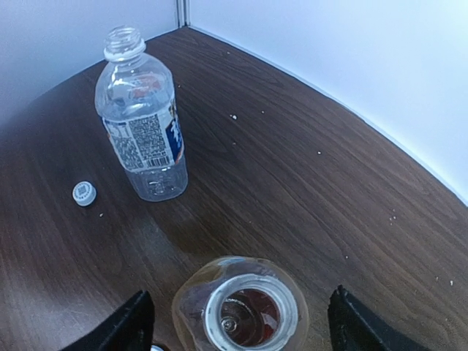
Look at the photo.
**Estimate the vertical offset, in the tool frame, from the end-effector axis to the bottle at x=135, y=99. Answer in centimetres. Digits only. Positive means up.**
7

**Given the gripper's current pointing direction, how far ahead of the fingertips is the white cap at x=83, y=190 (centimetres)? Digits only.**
18

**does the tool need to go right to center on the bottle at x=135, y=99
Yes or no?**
no

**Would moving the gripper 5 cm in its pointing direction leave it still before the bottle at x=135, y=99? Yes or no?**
yes

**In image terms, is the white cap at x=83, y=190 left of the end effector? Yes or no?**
yes

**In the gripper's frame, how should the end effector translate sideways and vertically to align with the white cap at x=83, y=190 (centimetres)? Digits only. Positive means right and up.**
(-20, -4)

